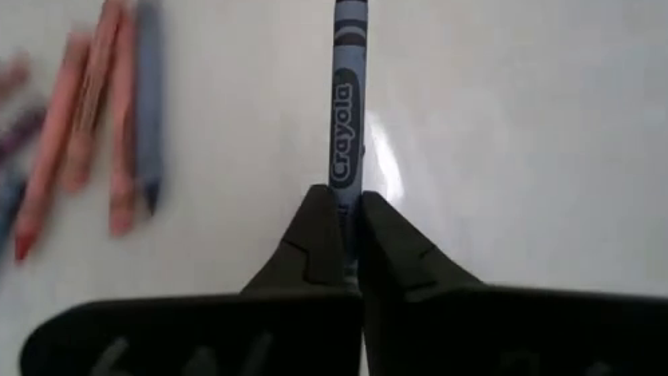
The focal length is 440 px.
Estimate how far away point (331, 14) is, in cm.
20.5
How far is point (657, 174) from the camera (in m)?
0.195
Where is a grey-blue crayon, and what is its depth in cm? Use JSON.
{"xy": [350, 11], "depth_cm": 10.1}
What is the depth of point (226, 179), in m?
0.181
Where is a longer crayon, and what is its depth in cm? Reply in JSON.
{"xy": [70, 74], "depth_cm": 18.1}
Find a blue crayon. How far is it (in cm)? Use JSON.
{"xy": [147, 11], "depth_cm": 20.0}
